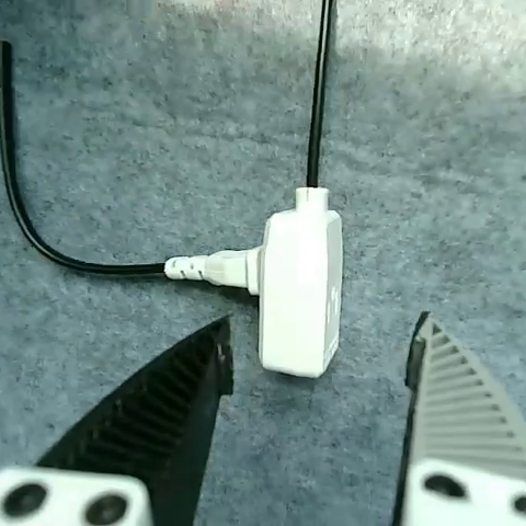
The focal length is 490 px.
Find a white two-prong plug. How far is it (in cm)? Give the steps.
Pixel: (294, 271)
Endpoints: (255, 247), (324, 372)
Apparent size = sqrt((324 - 255)^2 + (372 - 247)^2) = 143 px
Real size ≈ 4.2 cm
Distance from the camera = focal length * real size / apparent size = 490 * 4.2 / 143 = 14.4 cm
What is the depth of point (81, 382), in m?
0.196
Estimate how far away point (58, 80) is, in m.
0.171
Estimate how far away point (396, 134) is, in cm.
15.2
